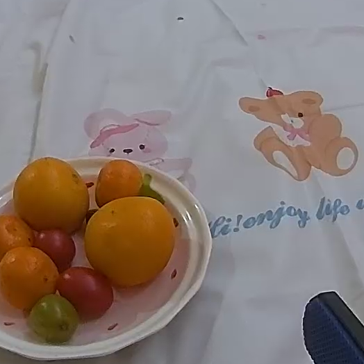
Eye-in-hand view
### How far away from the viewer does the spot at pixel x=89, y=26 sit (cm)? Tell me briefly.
I'd say 56.8 cm.

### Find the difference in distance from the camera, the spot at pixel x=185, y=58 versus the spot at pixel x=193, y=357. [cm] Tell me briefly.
Approximately 27.2 cm.

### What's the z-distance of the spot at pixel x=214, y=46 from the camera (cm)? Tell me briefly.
That's 53.5 cm.

